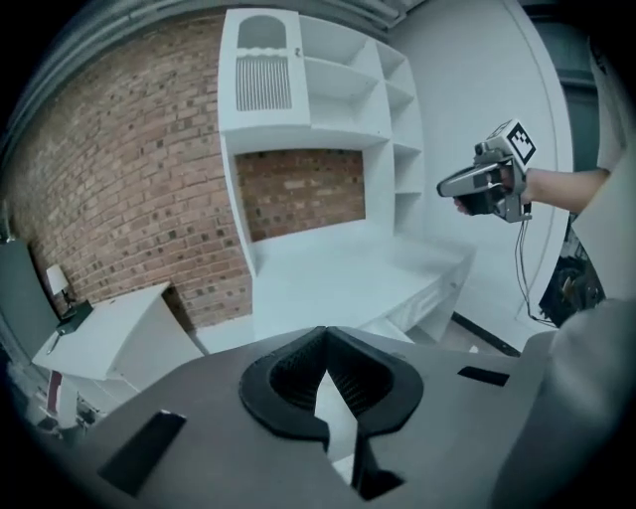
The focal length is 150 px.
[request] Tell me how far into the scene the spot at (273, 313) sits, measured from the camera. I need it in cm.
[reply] 38.5cm.
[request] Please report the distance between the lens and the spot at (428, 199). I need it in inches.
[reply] 41.2in.
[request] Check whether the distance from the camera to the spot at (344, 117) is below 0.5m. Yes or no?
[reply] No.
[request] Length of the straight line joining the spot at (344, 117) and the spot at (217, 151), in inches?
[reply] 28.0in.
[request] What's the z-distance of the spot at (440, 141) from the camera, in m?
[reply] 0.778m.
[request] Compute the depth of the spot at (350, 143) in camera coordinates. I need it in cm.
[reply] 66.1cm.
